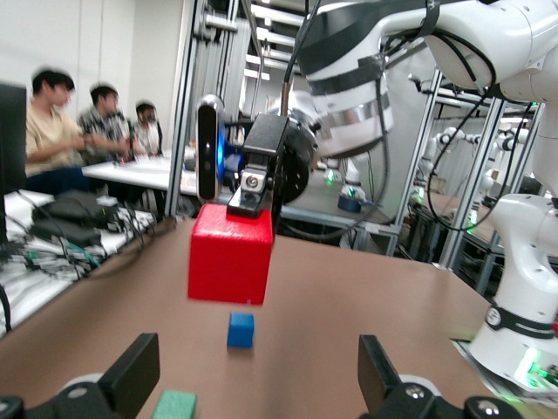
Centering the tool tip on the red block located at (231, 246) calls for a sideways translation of 3.5 centimeters to the left.
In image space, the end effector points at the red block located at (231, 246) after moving up.
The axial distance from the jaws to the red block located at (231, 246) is 14.5 centimeters.
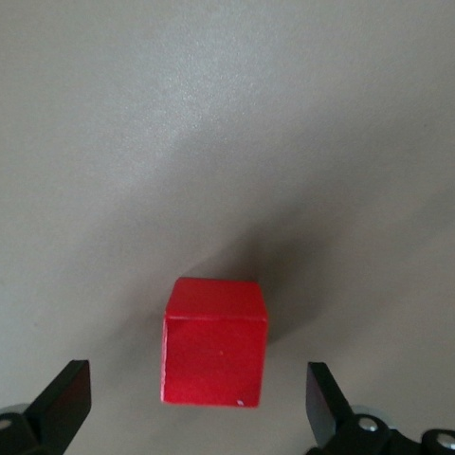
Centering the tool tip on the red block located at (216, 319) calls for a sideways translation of 0.8 centimeters to the right.
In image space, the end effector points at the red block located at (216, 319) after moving up.
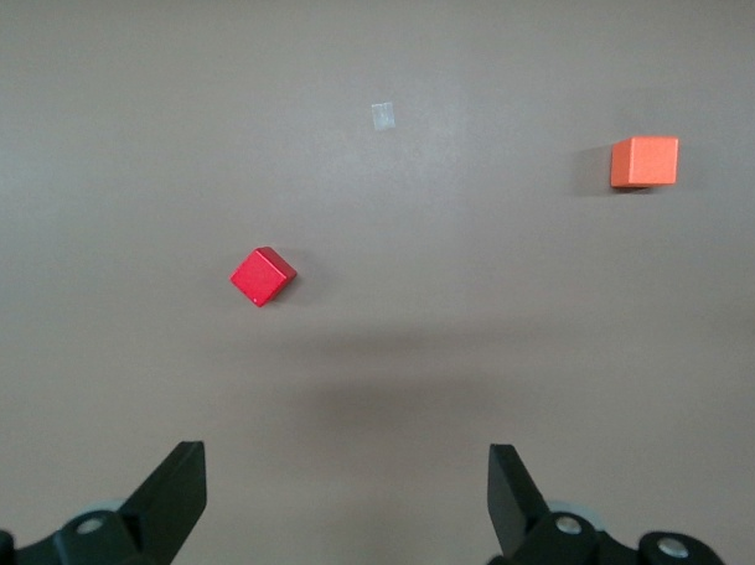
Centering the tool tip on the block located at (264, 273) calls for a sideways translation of 11.6 centimeters to the left.
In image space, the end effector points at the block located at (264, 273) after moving up.
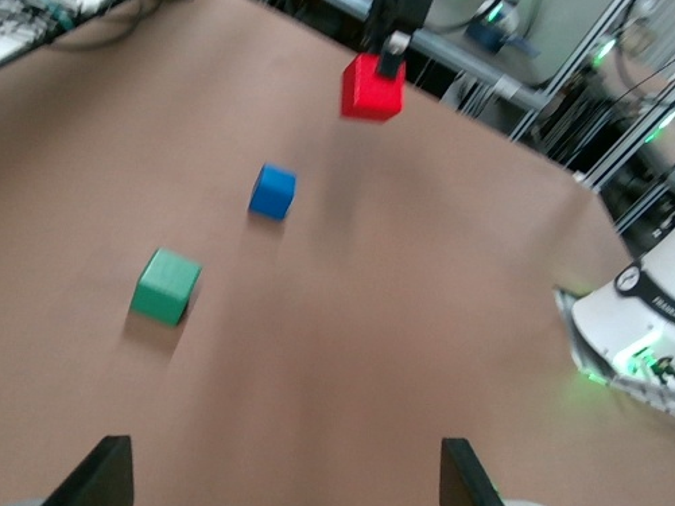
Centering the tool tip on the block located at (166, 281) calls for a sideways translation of 14.7 centimeters to the left.
